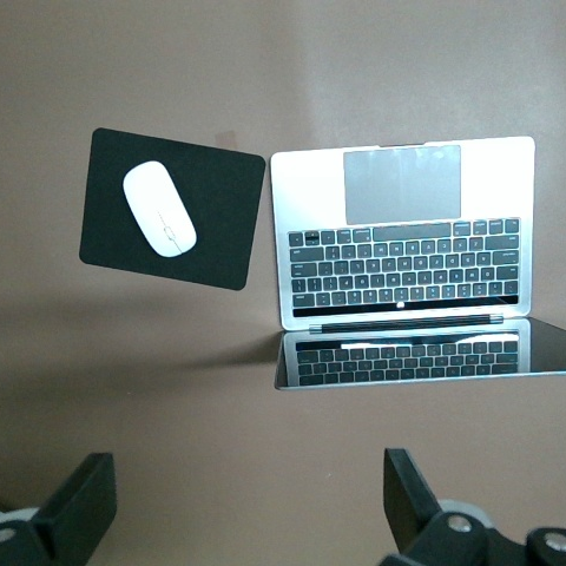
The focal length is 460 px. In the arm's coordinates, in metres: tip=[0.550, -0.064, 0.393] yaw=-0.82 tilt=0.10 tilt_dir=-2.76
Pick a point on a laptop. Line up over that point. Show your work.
Laptop: at (403, 241)
Going straight down, the gripper lands at: (283, 282)
Gap right in the picture ~ 0.143 m
Gap up in the picture ~ 0.047 m
Picture right, in the arm's axes = (cos(yaw), sin(yaw)) = (cos(-0.82), sin(-0.82)) = (0.682, -0.731)
Picture up, in the arm's axes = (-sin(yaw), cos(yaw)) = (0.731, 0.682)
Move = gap right * picture right + gap up * picture up = 0.143 * (0.682, -0.731) + 0.047 * (0.731, 0.682) = (0.132, -0.072) m
Target = tip + move = (0.550, -0.064) + (0.132, -0.072) = (0.682, -0.136) m
Distance to move = sqrt(0.132**2 + (-0.072)**2) = 0.150 m
Already lined up (within 0.02 m)? 0.150 >= 0.02, so no
